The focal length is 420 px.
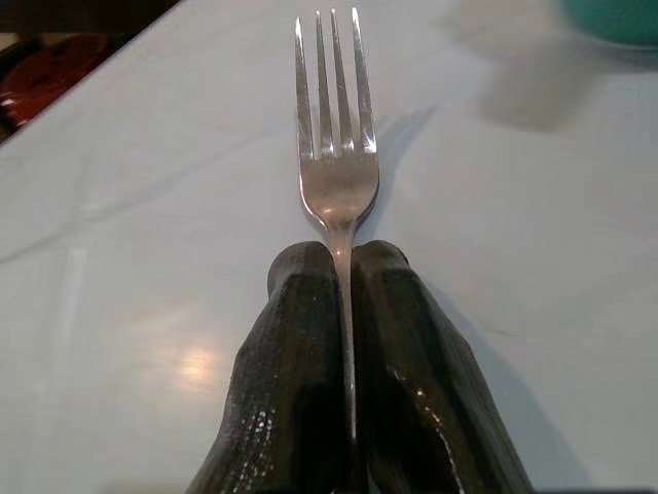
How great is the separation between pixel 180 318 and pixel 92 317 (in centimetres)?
3.1

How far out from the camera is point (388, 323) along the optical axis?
6.9cm

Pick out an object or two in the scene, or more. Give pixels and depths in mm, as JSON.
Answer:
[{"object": "silver fork", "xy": [340, 183], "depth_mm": 129}]

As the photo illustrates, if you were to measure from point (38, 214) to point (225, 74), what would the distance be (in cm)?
10.4

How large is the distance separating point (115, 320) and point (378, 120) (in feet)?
0.342

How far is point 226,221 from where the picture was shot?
0.436 ft

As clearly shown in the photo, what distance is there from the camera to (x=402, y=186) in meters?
0.122

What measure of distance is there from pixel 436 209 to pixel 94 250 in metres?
0.115

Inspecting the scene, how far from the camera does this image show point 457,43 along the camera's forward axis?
0.551 ft

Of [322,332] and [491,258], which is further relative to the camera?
[491,258]

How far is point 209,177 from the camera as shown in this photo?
15.1cm

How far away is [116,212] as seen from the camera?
15.5 cm

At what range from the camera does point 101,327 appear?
121mm

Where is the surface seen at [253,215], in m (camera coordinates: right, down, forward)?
(-0.023, -0.008, 0.130)

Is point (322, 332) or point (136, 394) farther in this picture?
point (136, 394)

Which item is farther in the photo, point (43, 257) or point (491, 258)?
point (43, 257)

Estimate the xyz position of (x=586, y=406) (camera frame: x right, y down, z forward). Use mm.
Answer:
(49, 31, 79)

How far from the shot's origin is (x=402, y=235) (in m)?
0.112
